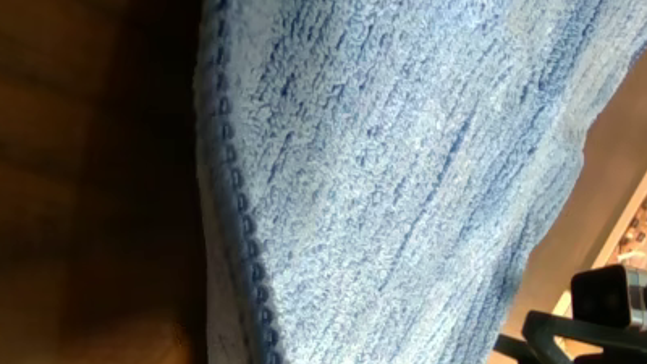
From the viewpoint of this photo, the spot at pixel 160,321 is 4 inches away.
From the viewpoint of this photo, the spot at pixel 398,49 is 5 inches away.
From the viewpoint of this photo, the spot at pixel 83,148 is 3 inches away.
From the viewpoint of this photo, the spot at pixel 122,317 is 3 inches away.
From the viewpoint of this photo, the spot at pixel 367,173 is 5 inches away.
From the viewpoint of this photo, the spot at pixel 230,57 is 3 inches away.
